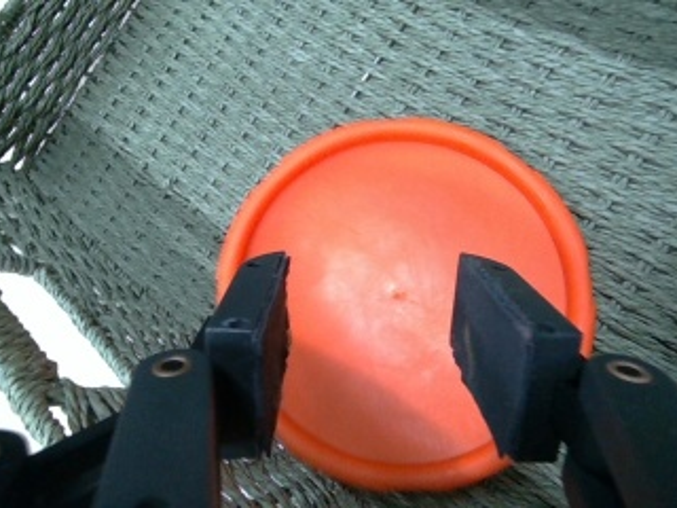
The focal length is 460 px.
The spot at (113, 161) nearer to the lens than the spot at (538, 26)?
No.

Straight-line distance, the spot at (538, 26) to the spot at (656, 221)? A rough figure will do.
~103 millimetres.

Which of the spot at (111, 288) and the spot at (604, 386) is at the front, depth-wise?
The spot at (604, 386).

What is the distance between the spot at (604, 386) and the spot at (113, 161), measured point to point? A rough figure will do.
~305 millimetres.

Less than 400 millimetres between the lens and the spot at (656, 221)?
Yes.

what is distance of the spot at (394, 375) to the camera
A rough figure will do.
~185 millimetres.

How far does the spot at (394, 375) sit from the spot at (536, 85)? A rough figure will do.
~144 millimetres.

